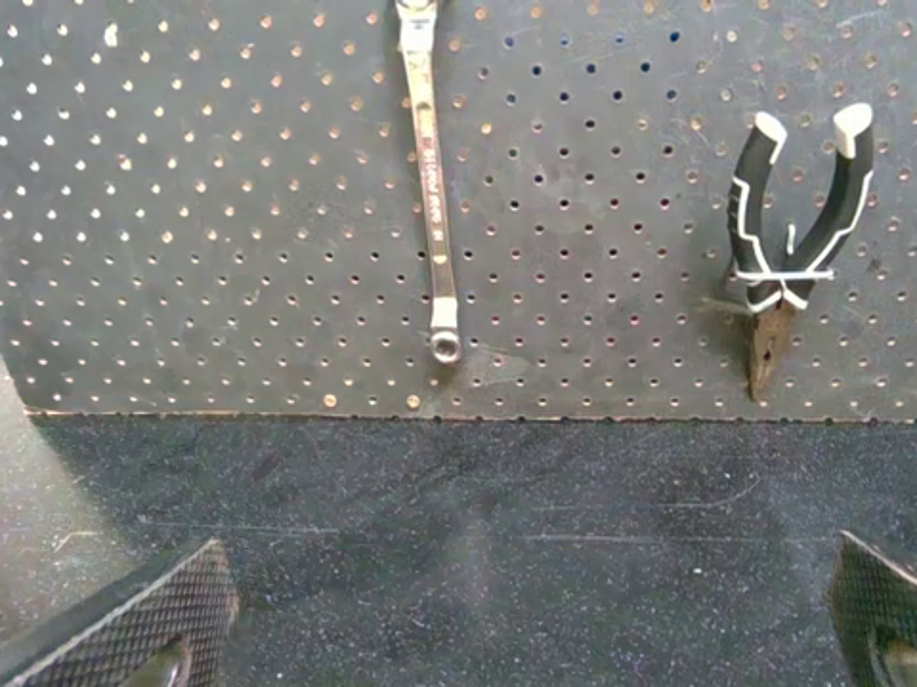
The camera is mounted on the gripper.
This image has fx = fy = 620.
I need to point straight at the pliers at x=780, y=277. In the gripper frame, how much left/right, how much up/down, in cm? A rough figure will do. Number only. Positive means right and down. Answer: +11, +3
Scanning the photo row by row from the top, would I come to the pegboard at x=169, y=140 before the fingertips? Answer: yes
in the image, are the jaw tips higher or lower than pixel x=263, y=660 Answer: higher
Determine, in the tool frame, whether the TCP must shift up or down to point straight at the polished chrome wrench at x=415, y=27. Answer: up
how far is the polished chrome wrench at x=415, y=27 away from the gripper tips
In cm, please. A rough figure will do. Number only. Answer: 27
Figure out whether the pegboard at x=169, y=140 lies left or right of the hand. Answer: left
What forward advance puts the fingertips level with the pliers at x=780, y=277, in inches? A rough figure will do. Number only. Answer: 8
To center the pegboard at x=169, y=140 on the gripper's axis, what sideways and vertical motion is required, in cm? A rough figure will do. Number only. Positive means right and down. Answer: -20, -3
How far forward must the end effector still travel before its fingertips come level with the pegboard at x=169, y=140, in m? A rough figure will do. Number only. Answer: 0.26
